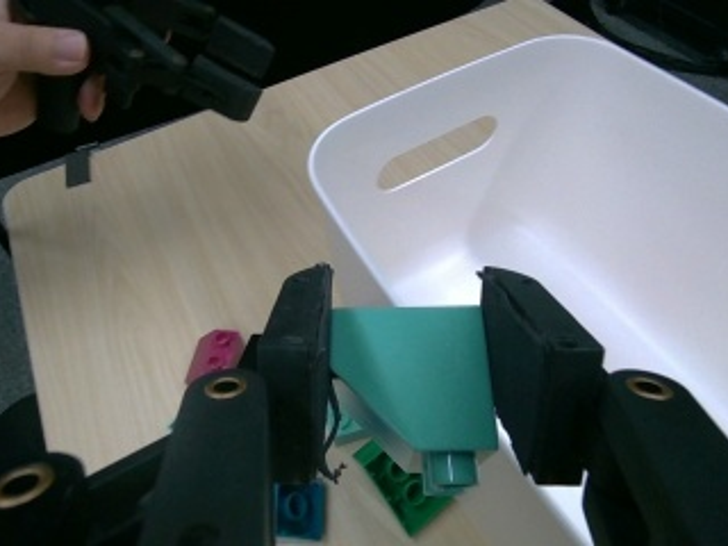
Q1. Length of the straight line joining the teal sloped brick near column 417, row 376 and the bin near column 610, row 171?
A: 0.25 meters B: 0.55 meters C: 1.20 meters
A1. A

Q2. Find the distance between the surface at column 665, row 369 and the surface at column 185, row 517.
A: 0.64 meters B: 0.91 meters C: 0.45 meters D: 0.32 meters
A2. D

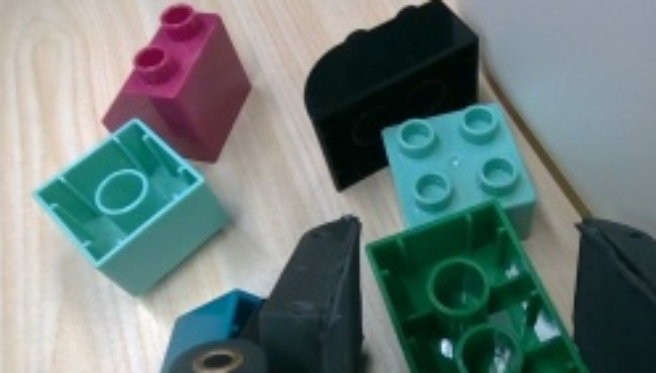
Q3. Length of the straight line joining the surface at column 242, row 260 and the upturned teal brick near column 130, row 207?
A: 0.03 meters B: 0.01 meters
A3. A

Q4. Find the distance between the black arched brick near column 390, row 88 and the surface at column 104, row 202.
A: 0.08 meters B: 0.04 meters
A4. A

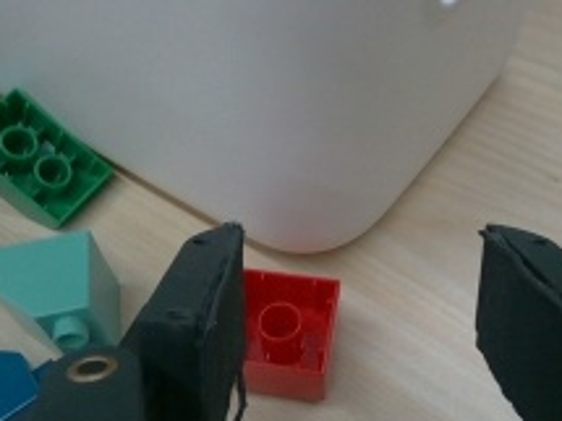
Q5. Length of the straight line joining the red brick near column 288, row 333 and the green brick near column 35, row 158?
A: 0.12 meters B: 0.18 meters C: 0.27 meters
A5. A

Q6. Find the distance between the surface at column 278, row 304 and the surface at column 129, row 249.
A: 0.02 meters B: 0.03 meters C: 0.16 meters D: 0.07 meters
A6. D

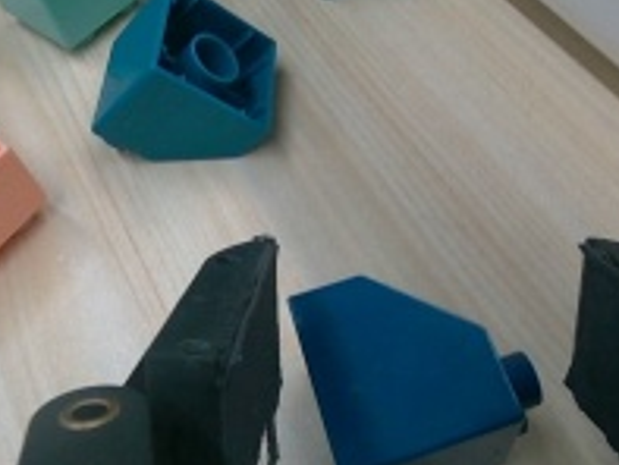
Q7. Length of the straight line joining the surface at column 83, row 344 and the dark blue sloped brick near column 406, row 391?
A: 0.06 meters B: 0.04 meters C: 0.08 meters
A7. C

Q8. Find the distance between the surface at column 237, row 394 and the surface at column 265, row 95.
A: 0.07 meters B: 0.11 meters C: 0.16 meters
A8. B

